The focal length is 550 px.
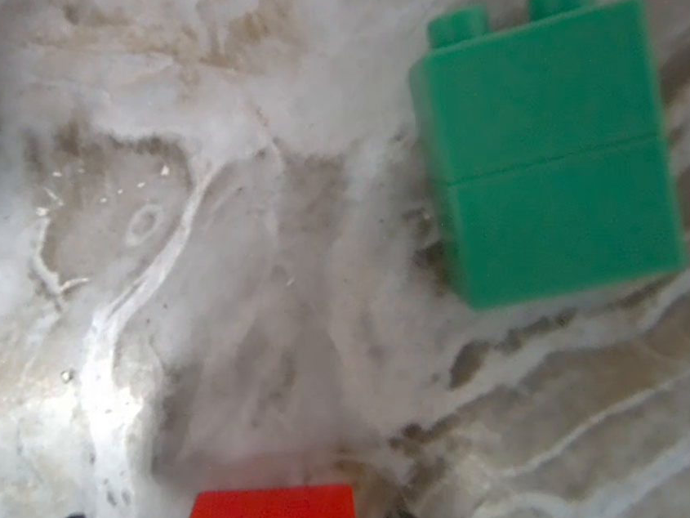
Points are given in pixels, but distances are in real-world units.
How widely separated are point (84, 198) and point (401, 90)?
6.4 centimetres

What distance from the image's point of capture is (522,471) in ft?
0.374

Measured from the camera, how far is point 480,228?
9.1 cm

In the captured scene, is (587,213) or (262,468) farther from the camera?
(262,468)

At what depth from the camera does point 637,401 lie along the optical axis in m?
0.113

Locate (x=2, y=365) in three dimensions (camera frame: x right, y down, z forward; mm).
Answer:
(-72, 21, 105)

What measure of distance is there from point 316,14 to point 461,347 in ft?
0.208

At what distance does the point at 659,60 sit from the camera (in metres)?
0.104

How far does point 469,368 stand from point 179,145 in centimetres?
6.8

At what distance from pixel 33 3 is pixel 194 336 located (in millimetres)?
68

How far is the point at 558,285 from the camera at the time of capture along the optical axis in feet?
0.305

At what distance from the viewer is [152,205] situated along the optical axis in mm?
102

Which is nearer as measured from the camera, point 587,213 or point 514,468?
point 587,213

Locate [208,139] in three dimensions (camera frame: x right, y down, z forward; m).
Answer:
(-0.027, -0.021, 0.101)

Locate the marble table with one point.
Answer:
(232, 127)

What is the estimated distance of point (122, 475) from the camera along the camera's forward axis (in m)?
0.110

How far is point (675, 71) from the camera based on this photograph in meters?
0.105
